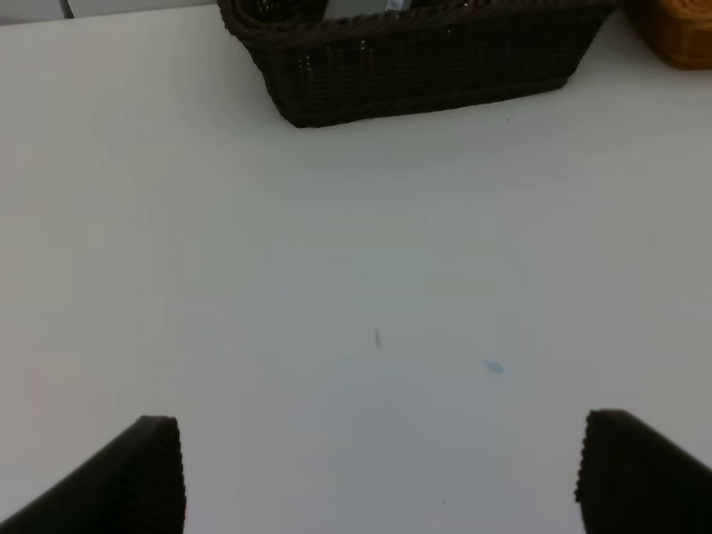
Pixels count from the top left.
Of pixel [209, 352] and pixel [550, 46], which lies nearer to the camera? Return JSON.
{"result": "pixel [209, 352]"}

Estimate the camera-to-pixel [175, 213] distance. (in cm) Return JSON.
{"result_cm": 51.0}

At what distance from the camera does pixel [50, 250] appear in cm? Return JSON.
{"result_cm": 48.5}

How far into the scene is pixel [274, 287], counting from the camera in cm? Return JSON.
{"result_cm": 46.6}

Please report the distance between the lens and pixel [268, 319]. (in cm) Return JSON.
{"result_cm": 44.9}

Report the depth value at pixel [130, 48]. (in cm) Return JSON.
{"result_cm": 64.0}

